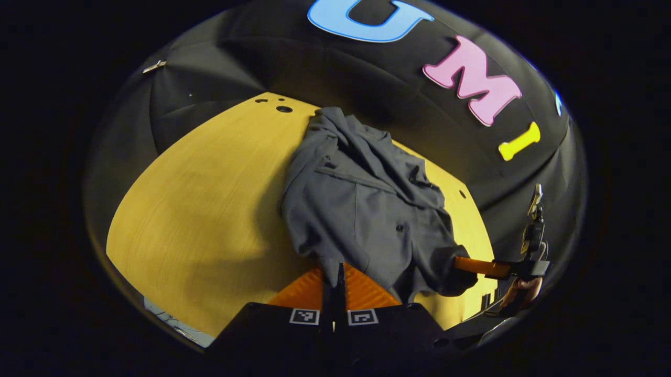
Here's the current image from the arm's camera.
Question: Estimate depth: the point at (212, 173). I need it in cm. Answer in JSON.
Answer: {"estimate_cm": 23.3}

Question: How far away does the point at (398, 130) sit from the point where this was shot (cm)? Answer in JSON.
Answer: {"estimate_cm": 57.0}

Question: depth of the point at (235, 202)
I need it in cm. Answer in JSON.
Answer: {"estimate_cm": 22.2}

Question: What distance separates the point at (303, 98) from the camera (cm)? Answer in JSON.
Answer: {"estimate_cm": 52.6}

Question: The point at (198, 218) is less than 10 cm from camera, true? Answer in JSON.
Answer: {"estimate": false}

